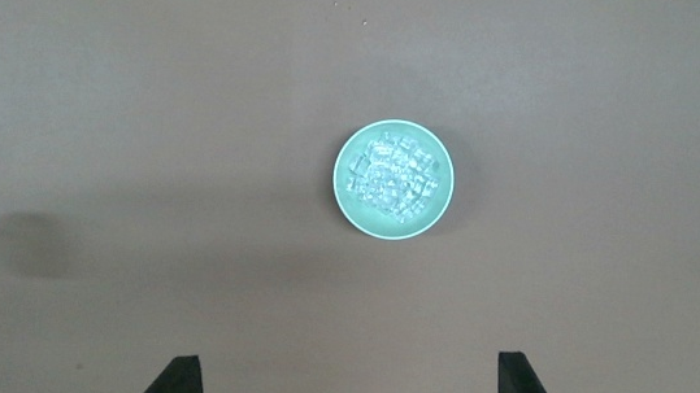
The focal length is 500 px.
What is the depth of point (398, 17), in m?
0.591
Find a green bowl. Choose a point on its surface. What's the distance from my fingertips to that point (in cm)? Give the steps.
Where the fingertips would meet: at (350, 362), depth: about 16.4 cm
Green bowl: at (382, 226), depth: about 59.1 cm
Forward = object depth - fingertip depth = 59.1 - 16.4 = 42.7 cm
Right of the fingertips: about 1.0 cm
Down from the fingertips: about -0.5 cm
Total distance = sqrt(forward^2 + right^2 + down^2) = sqrt(42.7^2 + 1.0^2 + (-0.5)^2) = 42.7 cm
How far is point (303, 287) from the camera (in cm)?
62.7
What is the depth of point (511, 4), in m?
0.591
